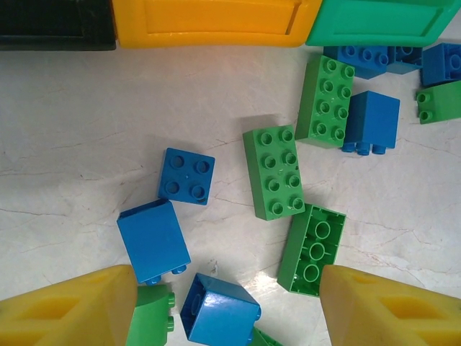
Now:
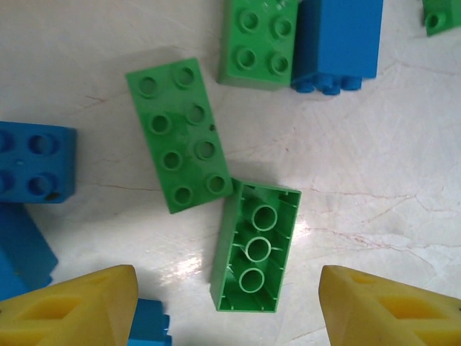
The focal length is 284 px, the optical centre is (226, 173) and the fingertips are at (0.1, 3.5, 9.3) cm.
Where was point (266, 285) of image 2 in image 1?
[319, 278]
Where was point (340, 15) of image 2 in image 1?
[376, 110]
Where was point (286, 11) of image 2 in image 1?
[344, 104]
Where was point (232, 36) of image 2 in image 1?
[313, 115]
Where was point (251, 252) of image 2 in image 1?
[312, 253]
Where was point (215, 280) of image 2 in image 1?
[284, 272]
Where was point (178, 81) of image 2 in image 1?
[283, 138]
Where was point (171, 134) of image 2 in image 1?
[275, 169]
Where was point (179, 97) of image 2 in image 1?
[282, 147]
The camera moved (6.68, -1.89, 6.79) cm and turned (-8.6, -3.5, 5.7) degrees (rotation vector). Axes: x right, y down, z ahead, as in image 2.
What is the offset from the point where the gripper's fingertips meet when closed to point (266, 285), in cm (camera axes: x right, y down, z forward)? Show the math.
Match in image 1: (319, 278)
Lens distortion: small
Without the rotation = (319, 278) rotated by (8.6, 3.5, -5.7) degrees = (342, 223)
Parallax in x = 342 - 266 = 76 px
Pixels from centre = 342 - 226 = 116 px
Depth = (focal length * move right - pixels from centre * move ahead) / parallax = (284 * 6.68 - 116 * 6.79) / 76 = (1897.12 - 787.64) / 76 = 1109.48 / 76 = 14.6 cm
Right of the camera = (x - centre x) * depth / focal length = (266 - 226) * 14.6 / 284 = 2.1 cm
Down from the camera = (y - centre y) * depth / focal length = (285 - 173) * 14.6 / 284 = 5.8 cm
From the fingertips = (right, down, depth) - fingertips = (2.1, 5.8, 14.6) - (0.1, 3.5, 9.3) = (2.0, 2.3, 5.3) cm
Would closing now pinch that exact spot? no
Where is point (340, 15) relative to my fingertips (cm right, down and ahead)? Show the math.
Match in image 1: (376, 110)
Lens distortion: small
Without the rotation = (376, 110) rotated by (8.6, 3.5, -5.7) degrees = (398, 43)
Parallax in x = 398 - 340 = 58 px
Pixels from centre = 398 - 226 = 172 px
Depth = (focal length * move right - pixels from centre * move ahead) / parallax = (284 * 6.68 - 172 * 6.79) / 58 = (1897.12 - 1167.88) / 58 = 729.24 / 58 = 12.6 cm
Right of the camera = (x - centre x) * depth / focal length = (340 - 226) * 12.6 / 284 = 5.1 cm
Down from the camera = (y - centre y) * depth / focal length = (15 - 173) * 12.6 / 284 = -7.0 cm
From the fingertips = (right, down, depth) - fingertips = (5.1, -7.0, 12.6) - (0.1, 3.5, 9.3) = (5.0, -10.5, 3.3) cm
Would closing now pinch that exact spot? no
